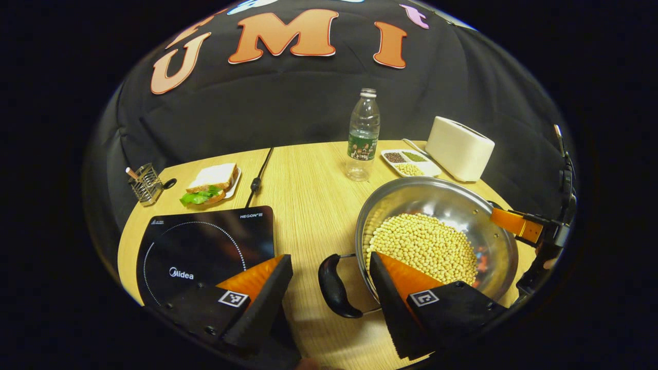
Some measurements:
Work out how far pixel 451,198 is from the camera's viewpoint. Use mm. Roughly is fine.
It's about 245 mm away.
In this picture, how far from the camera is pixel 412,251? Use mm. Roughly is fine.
Close to 199 mm.
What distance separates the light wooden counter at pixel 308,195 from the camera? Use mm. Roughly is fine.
310 mm from the camera.
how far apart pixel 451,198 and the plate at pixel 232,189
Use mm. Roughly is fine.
Close to 440 mm.
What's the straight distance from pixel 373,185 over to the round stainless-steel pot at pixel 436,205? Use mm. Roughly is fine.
Straight line: 145 mm.
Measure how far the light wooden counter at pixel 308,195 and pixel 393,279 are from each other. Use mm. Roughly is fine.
Estimated: 241 mm.
